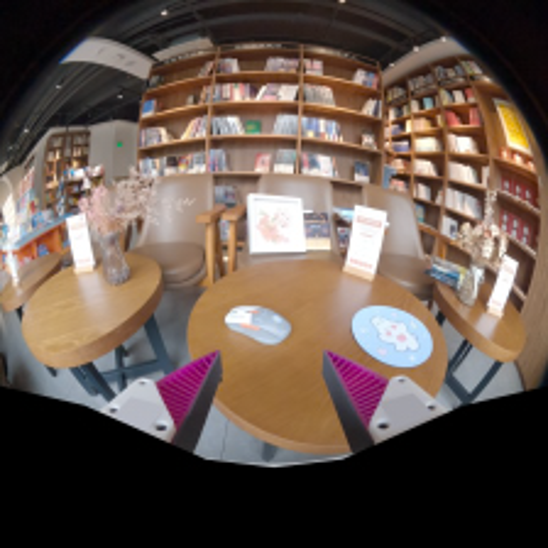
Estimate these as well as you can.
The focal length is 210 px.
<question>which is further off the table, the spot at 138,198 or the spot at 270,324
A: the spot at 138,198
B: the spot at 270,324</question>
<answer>A</answer>
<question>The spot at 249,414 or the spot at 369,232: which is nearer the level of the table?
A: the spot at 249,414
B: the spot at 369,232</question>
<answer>A</answer>
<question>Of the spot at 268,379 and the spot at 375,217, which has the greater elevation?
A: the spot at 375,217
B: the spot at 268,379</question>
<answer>A</answer>
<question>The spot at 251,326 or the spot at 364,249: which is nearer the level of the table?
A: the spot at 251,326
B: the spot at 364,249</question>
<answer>A</answer>
